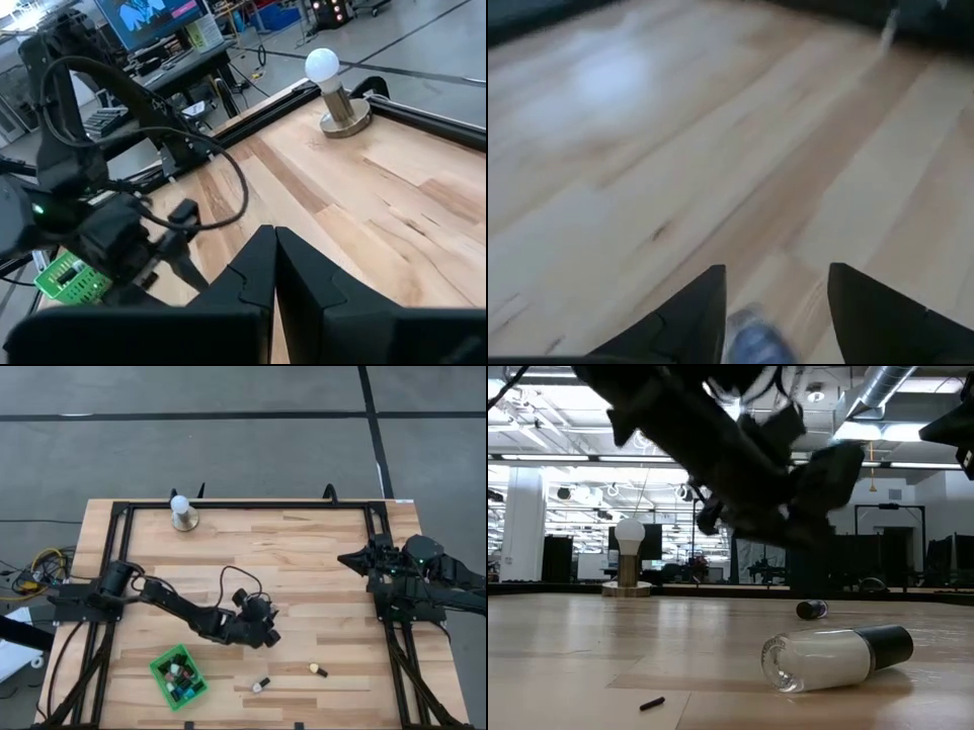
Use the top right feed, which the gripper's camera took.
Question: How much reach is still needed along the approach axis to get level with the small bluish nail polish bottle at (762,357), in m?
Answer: 0.022

